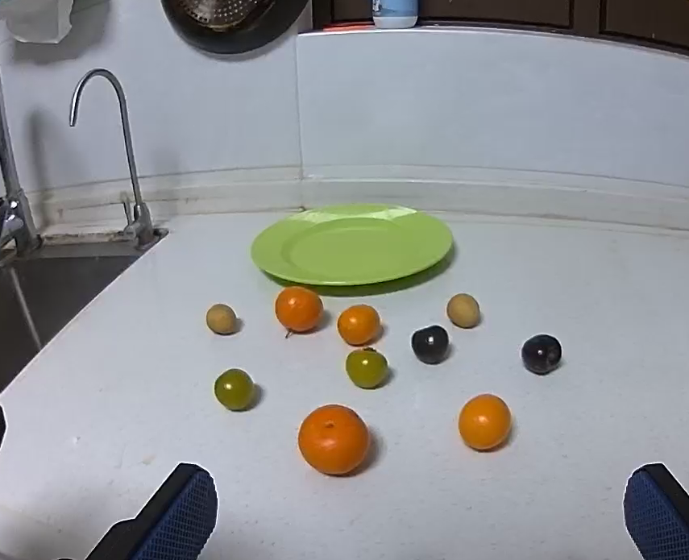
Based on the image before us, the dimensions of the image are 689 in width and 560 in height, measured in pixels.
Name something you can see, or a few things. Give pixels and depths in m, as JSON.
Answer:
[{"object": "smaller orange", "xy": [484, 422], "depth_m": 0.269}, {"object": "biggest orange", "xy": [334, 438], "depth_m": 0.260}, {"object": "white counter", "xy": [656, 346], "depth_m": 0.352}, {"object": "plate", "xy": [351, 245], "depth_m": 0.559}]

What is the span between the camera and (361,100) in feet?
2.03

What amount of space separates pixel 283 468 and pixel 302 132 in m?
0.49

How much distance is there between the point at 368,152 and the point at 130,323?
375 mm

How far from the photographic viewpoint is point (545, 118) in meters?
0.58

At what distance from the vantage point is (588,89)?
1.788 ft

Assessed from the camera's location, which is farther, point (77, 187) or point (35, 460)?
point (77, 187)

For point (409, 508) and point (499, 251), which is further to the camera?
point (499, 251)

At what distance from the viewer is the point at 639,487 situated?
8.6cm

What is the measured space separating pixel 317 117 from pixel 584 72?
0.35 metres

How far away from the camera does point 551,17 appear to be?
56.8cm

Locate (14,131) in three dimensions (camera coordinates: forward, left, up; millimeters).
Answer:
(735, 615, 278)

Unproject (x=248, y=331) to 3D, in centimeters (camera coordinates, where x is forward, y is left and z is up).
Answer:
(42.1, 8.3, -4.3)

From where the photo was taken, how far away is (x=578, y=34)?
56.9 cm

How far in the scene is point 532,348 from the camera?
0.34 m

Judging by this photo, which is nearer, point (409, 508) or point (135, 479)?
point (409, 508)

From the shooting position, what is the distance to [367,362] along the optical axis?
1.095ft

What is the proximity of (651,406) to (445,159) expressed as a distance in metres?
0.43
